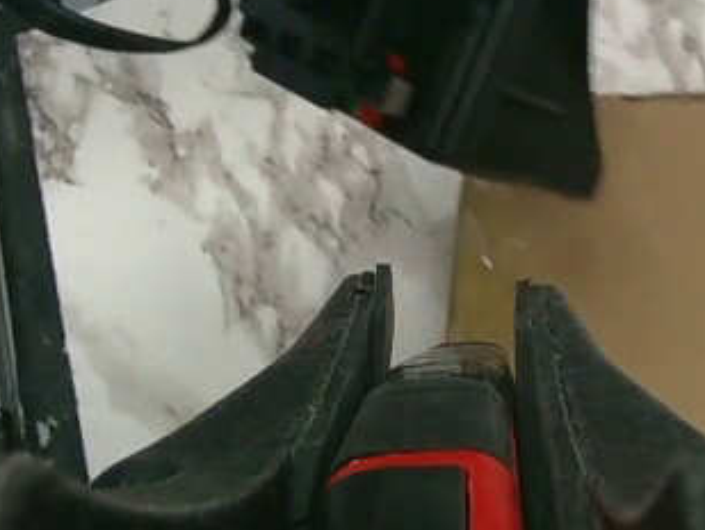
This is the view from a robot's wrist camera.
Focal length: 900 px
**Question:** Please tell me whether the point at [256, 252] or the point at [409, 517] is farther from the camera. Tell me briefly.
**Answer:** It's the point at [256, 252].

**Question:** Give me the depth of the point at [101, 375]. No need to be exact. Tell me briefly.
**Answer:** Close to 42 cm.

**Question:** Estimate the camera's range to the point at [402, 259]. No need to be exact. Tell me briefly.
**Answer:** Maybe 41 cm.

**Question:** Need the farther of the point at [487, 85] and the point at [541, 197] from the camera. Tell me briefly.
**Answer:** It's the point at [541, 197].

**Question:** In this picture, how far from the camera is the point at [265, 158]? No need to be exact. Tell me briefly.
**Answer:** Roughly 45 cm from the viewpoint.

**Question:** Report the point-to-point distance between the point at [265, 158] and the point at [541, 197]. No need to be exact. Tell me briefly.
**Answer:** Roughly 17 cm.

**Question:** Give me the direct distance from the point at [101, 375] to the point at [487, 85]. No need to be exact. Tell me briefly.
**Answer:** roughly 26 cm

